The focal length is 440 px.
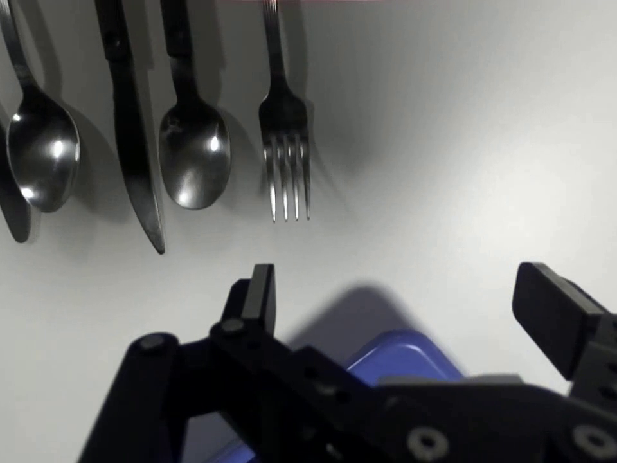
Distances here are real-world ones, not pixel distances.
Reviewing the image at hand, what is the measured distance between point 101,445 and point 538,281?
133 mm

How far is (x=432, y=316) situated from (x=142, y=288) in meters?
0.183

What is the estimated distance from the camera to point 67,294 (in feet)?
0.910

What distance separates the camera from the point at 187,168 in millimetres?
232

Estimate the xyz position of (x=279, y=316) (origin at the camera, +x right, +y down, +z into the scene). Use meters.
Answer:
(-0.019, 0.054, 0.280)

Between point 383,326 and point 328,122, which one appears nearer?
point 328,122

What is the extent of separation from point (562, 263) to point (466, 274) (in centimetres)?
5.6

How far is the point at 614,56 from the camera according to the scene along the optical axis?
0.229m

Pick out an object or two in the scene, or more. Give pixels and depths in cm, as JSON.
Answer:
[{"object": "outer spoon", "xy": [44, 151], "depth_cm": 23.3}, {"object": "fork", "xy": [283, 119], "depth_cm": 24.0}]

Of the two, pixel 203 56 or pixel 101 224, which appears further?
pixel 101 224

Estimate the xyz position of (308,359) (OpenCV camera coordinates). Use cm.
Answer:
(0.0, 2.8, 9.6)

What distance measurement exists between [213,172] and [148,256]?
0.076 m

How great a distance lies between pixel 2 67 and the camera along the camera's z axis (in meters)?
0.236

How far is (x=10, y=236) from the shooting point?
0.873 ft

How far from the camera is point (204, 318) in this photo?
0.281m

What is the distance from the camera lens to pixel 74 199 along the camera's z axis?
25.8 centimetres

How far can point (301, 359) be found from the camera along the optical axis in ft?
0.315

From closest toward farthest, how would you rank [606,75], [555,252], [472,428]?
[472,428] → [606,75] → [555,252]
